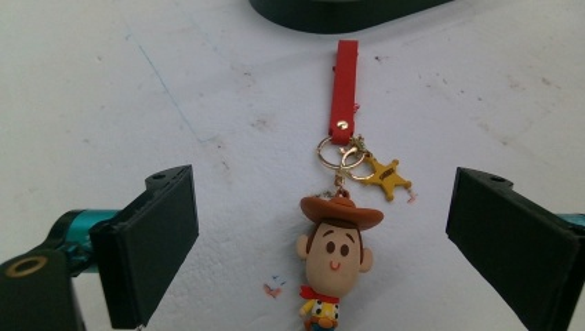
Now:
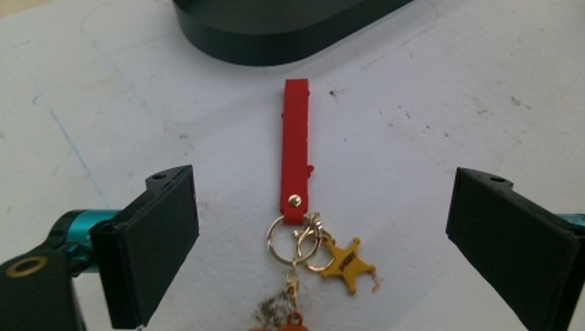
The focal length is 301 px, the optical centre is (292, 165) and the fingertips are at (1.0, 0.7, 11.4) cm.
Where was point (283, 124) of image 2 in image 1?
[334, 74]
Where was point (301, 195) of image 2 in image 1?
[348, 122]
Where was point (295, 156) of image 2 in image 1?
[345, 95]
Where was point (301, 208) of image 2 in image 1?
[348, 131]
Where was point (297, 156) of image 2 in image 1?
[346, 95]
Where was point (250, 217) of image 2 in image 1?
[302, 135]
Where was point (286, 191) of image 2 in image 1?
[335, 118]
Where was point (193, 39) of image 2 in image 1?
[258, 7]
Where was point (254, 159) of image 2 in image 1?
[307, 96]
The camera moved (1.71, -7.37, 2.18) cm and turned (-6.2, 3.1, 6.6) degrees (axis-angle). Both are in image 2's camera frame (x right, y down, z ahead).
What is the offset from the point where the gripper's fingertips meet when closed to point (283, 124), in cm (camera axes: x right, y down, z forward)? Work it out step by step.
Same point in image 1: (334, 74)
Lens distortion: small
Corrected for the turn = (334, 74) rotated by (6.2, -3.1, -6.6) degrees = (306, 34)
Disparity in y = 34 − 124 = -90 px
Pixels from centre = 34 − 165 = -131 px
Depth = (focal length × move down − pixels from centre × move ahead) ÷ disparity = (301 × (-7.37) − (-131) × 2.18) ÷ (-90) = (-2218.37 − (-285.58)) ÷ (-90) = -1932.79 ÷ (-90) = 21.5 cm
Right of the camera = (x − centre x) × depth ÷ focal length = (283 − 292) × 21.5 ÷ 301 = -0.6 cm
Down from the camera = (y − centre y) × depth ÷ focal length = (124 − 165) × 21.5 ÷ 301 = -2.9 cm
Offset = (right, down, depth) − fingertips = (-0.6, -2.9, 21.5) − (1.0, 0.7, 11.4) = (-1.6, -3.6, 10.1) cm
Between the fingers? no
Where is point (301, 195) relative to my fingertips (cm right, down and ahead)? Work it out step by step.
Same point in image 1: (348, 122)
Lens distortion: small
Corrected for the turn = (348, 122) rotated by (6.2, -3.1, -6.6) degrees = (325, 83)
Disparity in y = 83 − 195 = -112 px
Pixels from centre = 83 − 165 = -82 px
Depth = (focal length × move down − pixels from centre × move ahead) ÷ disparity = (301 × (-7.37) − (-82) × 2.18) ÷ (-112) = (-2218.37 − (-178.76)) ÷ (-112) = -2039.61 ÷ (-112) = 18.2 cm
Right of the camera = (x − centre x) × depth ÷ focal length = (301 − 292) × 18.2 ÷ 301 = 0.5 cm
Down from the camera = (y − centre y) × depth ÷ focal length = (195 − 165) × 18.2 ÷ 301 = 1.8 cm
Offset = (right, down, depth) − fingertips = (0.5, 1.8, 18.2) − (1.0, 0.7, 11.4) = (-0.5, 1.1, 6.8) cm
Between the fingers? no
